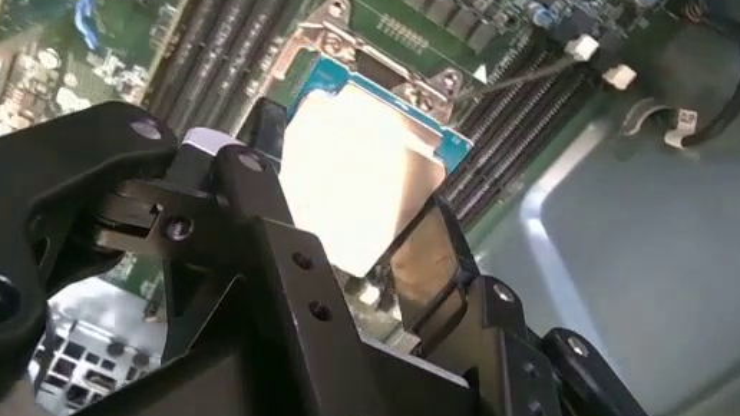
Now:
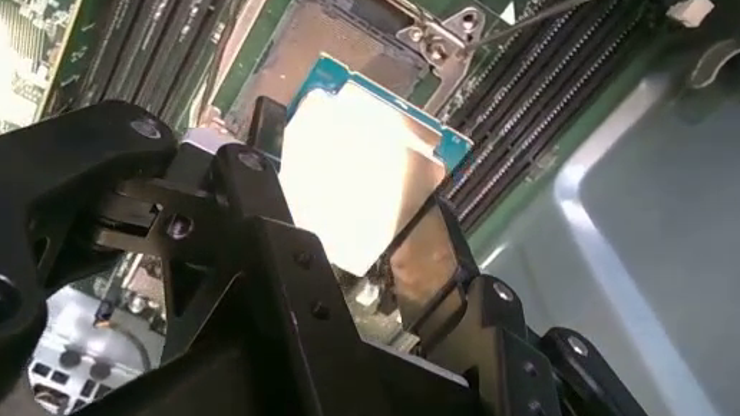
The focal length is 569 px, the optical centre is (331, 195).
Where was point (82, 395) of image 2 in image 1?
[127, 379]
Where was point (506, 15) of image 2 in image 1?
[479, 74]
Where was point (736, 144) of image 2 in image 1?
[650, 181]
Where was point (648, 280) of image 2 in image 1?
[584, 284]
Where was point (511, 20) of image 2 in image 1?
[483, 78]
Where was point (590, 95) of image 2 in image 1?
[547, 136]
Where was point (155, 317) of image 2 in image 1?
hidden
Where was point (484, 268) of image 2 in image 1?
hidden
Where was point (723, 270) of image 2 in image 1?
[633, 277]
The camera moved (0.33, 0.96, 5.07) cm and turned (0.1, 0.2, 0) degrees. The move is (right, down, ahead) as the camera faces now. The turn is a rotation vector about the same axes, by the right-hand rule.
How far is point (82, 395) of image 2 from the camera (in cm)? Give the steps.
Same point in image 1: (127, 379)
Lens distortion: small
With the camera's turn undone = (127, 379) rotated by (-0.1, -0.2, 0) degrees = (125, 380)
Shift in x = 125 - 82 = 43 px
Pixels from centre = 125 - 331 = -206 px
Depth = (focal length * move right - pixels from centre * move ahead) / shift = (569 * 0.33 - (-206) * 5.07) / 43 = (187.77 - (-1044.42)) / 43 = 1232.19 / 43 = 28.7 cm
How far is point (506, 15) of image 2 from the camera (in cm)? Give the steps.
Same point in image 1: (479, 74)
Lens distortion: small
With the camera's turn undone = (479, 74) rotated by (-0.1, -0.2, 0) degrees = (477, 75)
Shift in y = 75 - 15 = 60 px
Pixels from centre = 75 - 195 = -120 px
Depth = (focal length * move down - pixels from centre * move ahead) / shift = (569 * 0.96 - (-120) * 5.07) / 60 = (546.24 - (-608.4)) / 60 = 1154.64 / 60 = 19.2 cm
